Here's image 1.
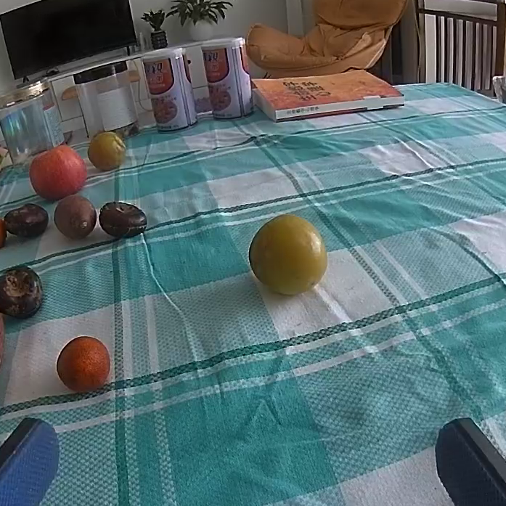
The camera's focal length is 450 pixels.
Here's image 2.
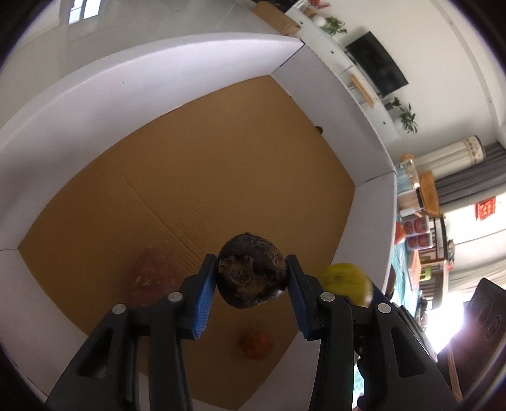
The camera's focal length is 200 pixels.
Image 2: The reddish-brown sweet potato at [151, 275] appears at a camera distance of 11.6 centimeters.
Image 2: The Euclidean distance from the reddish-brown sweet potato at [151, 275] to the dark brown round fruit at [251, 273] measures 7.3 centimeters.
